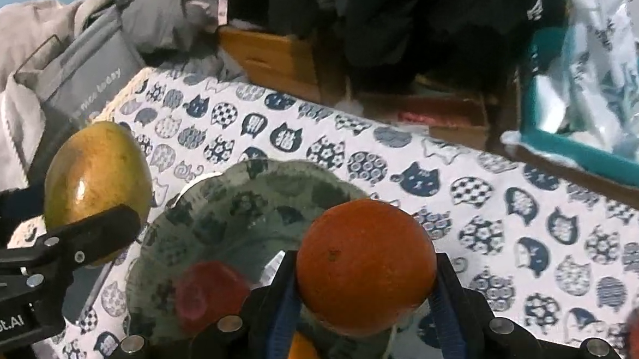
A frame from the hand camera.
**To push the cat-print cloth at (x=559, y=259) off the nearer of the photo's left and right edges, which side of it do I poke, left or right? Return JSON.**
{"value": "left"}

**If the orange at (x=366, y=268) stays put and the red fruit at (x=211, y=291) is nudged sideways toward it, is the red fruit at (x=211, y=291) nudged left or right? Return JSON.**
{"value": "right"}

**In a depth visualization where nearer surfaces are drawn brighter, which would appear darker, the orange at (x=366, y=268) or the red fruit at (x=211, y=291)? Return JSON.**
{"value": "the red fruit"}

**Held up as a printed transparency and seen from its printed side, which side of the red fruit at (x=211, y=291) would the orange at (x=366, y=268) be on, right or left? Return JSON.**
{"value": "right"}

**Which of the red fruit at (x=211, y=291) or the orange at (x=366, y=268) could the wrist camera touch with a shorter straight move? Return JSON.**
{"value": "the orange"}

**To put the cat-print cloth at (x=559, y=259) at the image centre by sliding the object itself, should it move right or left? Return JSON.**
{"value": "left"}

